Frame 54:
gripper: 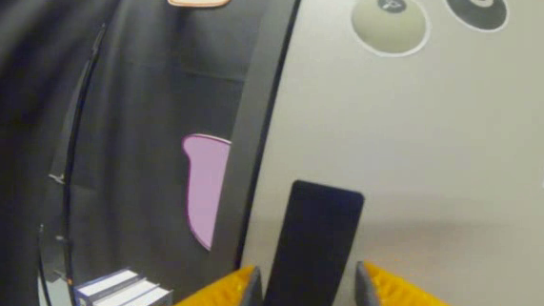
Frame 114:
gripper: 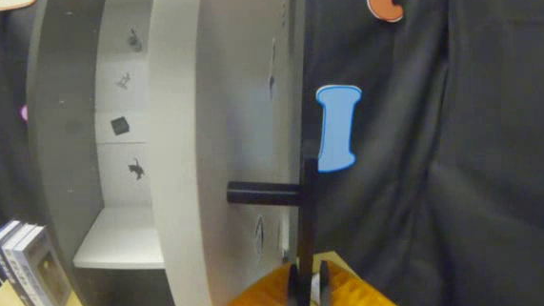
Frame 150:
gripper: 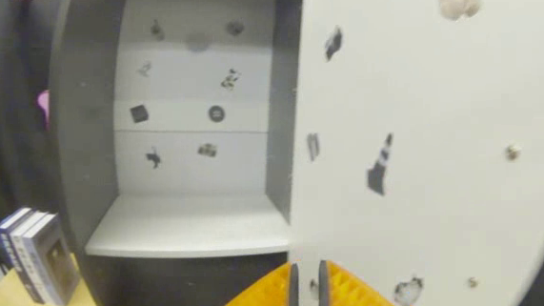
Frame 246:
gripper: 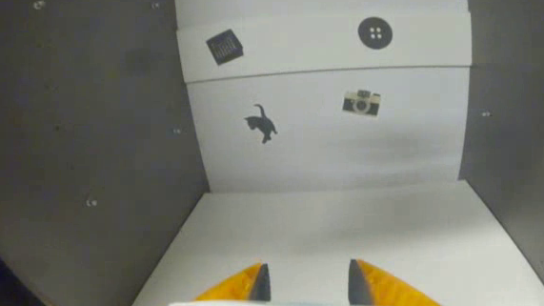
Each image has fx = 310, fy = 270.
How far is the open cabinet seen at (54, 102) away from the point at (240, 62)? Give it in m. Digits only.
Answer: 0.215
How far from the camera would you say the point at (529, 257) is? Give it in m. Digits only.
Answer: 0.184
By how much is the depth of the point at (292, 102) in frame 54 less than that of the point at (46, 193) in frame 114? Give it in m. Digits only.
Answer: 0.191
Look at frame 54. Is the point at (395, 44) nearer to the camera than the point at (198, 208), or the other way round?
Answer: point at (395, 44)
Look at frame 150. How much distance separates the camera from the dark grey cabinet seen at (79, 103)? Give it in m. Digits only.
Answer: 0.412
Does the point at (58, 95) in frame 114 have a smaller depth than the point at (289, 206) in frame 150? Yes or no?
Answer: Yes.
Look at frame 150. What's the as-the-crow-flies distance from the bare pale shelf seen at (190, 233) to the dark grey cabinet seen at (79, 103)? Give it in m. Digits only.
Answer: 0.296
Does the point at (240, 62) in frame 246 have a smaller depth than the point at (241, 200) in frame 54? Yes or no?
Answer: No.
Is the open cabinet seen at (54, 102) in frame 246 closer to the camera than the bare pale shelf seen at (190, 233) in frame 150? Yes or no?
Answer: Yes.
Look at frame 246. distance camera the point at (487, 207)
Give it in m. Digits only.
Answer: 0.273
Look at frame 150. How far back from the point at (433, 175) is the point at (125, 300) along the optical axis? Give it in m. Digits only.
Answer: 0.324
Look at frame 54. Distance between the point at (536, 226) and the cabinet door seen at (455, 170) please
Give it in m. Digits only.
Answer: 0.066
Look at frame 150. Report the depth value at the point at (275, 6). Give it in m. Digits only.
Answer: 0.645
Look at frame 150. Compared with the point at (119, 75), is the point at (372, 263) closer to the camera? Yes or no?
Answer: Yes.
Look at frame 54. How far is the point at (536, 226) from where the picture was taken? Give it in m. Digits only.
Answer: 0.121
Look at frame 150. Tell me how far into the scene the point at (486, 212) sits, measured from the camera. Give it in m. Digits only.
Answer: 0.145
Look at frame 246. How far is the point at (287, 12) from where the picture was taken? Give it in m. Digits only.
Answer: 0.306
